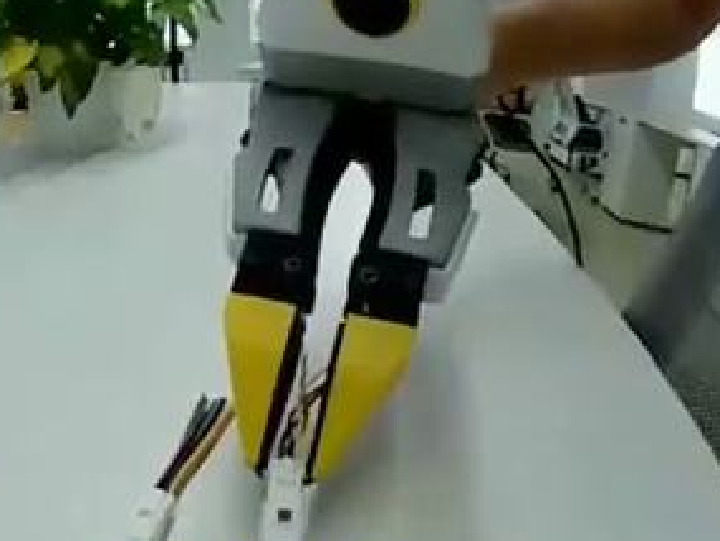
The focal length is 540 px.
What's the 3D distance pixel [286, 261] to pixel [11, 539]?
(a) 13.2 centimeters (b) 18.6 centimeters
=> a
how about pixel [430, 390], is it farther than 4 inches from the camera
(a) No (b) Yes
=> b
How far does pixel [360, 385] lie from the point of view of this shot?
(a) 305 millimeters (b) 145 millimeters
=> b
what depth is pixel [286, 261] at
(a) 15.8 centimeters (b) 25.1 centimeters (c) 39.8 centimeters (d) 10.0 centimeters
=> a
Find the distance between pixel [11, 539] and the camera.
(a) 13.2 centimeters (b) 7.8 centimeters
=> a
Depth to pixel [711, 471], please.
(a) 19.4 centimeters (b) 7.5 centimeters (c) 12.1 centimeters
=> a
